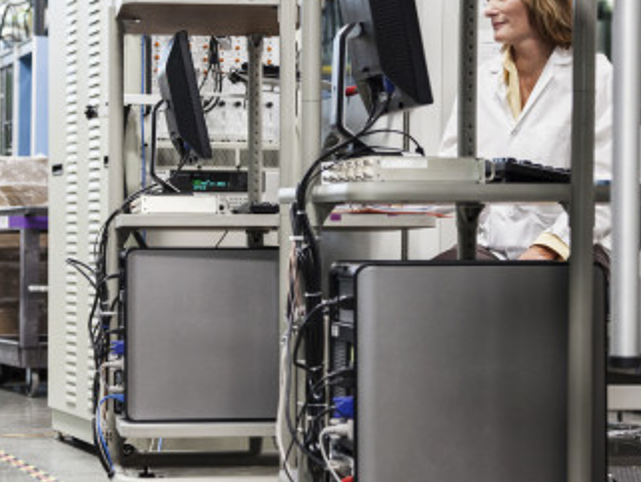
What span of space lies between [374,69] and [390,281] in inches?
16.5

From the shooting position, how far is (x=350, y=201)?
7.56 feet

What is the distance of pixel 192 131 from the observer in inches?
137

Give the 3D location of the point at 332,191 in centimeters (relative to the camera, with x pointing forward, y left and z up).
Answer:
(238, -2, 9)

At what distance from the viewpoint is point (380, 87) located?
2.62 meters

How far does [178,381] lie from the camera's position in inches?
135

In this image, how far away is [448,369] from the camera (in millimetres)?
2422

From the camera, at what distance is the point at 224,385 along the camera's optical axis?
346cm

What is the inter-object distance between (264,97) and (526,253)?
5.99 ft

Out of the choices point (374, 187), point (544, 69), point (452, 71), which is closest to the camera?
point (374, 187)

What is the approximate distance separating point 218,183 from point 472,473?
1.60 m

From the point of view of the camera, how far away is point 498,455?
2.46 m

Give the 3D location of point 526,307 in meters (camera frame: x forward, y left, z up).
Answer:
(2.45, -0.37, -0.12)

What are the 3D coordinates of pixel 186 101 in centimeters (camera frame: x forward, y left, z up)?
(348, 35, 36)

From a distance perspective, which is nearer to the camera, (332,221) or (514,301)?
(514,301)

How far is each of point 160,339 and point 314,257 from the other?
3.32 feet

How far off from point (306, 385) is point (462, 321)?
13.9 inches

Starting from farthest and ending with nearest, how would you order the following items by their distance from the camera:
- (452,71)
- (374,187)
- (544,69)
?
1. (452,71)
2. (544,69)
3. (374,187)

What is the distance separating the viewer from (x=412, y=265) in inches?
94.8

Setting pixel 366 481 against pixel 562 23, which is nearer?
pixel 366 481

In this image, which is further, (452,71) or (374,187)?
(452,71)

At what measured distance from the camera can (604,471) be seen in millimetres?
2529

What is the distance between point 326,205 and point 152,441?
5.83 feet
